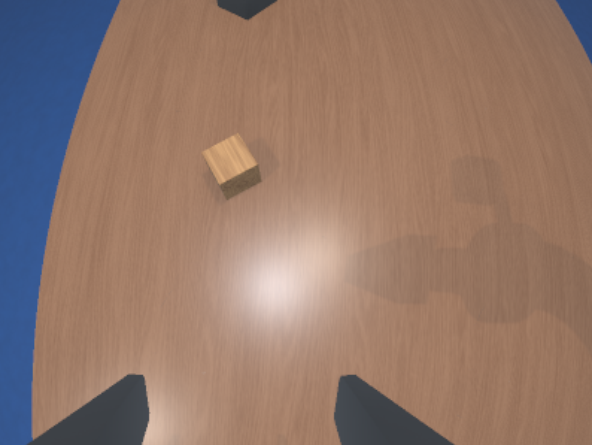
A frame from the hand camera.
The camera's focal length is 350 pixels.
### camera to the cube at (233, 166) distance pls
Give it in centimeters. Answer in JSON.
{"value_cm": 29.1}

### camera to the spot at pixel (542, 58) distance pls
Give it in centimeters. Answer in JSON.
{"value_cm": 40.1}

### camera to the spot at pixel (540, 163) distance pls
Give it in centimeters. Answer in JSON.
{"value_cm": 34.5}

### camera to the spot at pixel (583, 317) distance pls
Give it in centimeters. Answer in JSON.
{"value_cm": 29.4}

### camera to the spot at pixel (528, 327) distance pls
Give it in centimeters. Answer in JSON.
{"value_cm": 29.1}

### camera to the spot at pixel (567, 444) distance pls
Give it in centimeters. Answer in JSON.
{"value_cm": 25.3}

